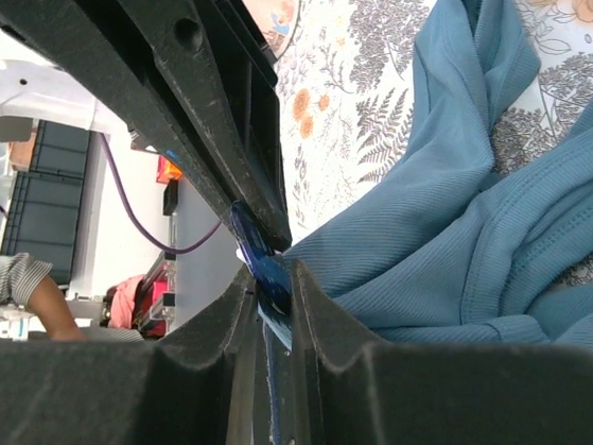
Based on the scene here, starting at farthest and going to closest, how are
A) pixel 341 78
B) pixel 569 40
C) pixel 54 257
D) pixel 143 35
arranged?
pixel 54 257 > pixel 341 78 > pixel 569 40 > pixel 143 35

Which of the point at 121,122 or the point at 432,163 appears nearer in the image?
the point at 432,163

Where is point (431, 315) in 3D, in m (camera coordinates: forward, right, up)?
(0.204, 0.065, -0.045)

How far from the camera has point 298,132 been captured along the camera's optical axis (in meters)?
0.514

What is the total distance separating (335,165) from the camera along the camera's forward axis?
434 millimetres

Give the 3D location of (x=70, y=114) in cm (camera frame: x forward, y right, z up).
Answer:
(44.5, -25.0, 11.9)

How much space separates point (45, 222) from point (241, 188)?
248.5 cm

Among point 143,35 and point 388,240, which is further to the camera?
point 388,240

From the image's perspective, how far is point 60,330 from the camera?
3.065ft

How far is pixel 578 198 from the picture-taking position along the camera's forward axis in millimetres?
210

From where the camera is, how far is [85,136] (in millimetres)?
2478

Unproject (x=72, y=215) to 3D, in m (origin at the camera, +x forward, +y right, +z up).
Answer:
(2.307, -1.274, 0.042)

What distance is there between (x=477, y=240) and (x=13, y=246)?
246.5 centimetres

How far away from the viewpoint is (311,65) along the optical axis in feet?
1.663

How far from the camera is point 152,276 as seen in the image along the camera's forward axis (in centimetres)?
103.9

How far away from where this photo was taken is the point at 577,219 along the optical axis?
8.29 inches

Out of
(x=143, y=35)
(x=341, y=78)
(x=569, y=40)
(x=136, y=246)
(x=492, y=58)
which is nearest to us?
(x=143, y=35)

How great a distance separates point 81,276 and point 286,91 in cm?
209.6

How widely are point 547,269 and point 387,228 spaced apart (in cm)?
8.7

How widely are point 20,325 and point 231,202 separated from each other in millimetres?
1021

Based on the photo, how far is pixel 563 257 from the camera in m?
0.213

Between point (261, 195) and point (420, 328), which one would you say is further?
point (420, 328)

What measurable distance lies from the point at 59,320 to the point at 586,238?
103.2 cm
